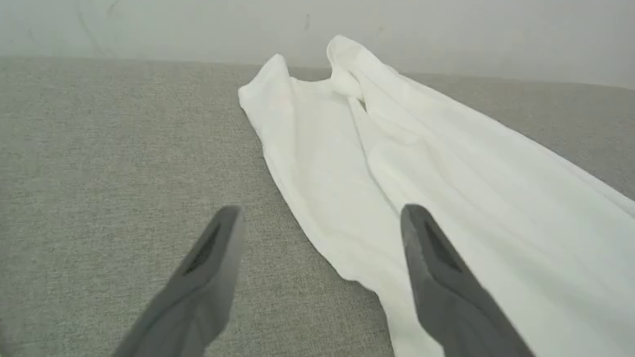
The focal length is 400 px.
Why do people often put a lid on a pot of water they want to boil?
The lid keeps heat in, so the water boils sooner.

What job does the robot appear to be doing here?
It seems to be handling a piece of fabric, perhaps to straighten or fold it.

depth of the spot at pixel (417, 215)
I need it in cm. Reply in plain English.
The spot at pixel (417, 215) sits 9.6 cm from the camera.

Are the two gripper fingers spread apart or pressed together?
Spread apart

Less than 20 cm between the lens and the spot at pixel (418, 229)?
Yes

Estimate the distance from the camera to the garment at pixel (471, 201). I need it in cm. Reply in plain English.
Measured from the camera, the garment at pixel (471, 201) is 27.0 cm away.

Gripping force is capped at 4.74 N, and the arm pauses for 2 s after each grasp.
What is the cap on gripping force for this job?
The gripping force is capped at 4.74 N.

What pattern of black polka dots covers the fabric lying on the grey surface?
The fabric has no polka dots; it is plain white.

